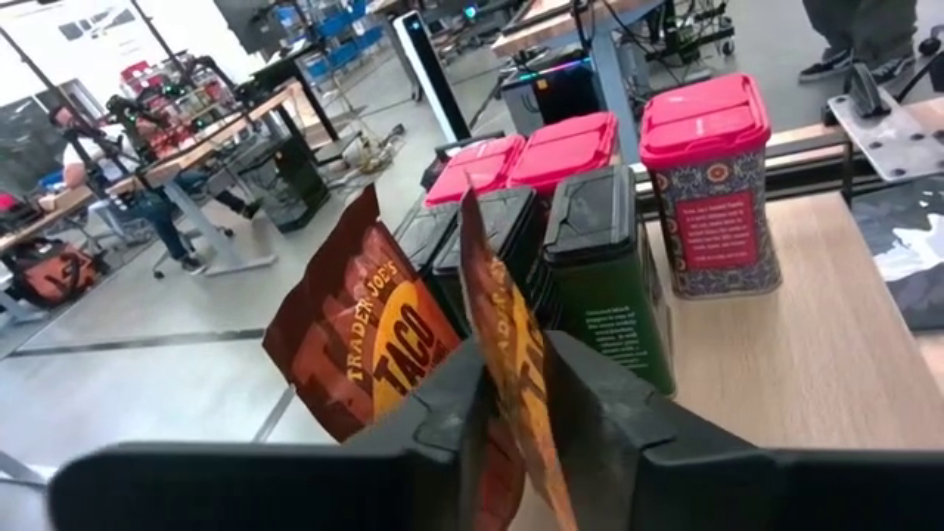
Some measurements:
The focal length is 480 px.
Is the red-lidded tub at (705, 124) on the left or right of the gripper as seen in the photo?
Right.
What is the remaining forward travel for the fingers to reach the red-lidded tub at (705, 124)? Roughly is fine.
4 in.
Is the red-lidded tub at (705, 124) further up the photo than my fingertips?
Yes.
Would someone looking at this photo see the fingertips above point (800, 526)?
Yes.
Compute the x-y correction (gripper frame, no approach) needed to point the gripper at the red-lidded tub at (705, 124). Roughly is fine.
3 in right, 2 in up.
